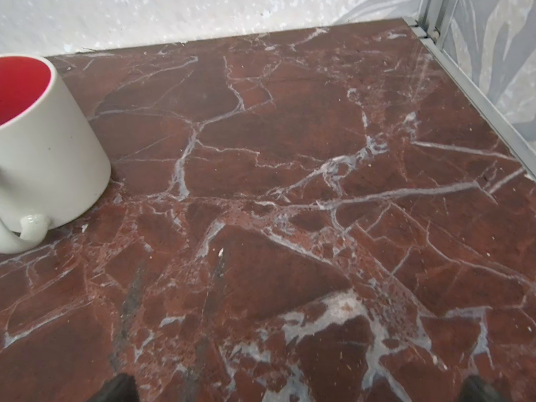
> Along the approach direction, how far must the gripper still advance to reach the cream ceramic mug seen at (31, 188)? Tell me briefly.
12.0 centimeters along the approach axis.
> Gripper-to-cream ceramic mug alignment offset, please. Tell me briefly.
Slide 15.6 centimeters to the left and 0.8 centimeters up.
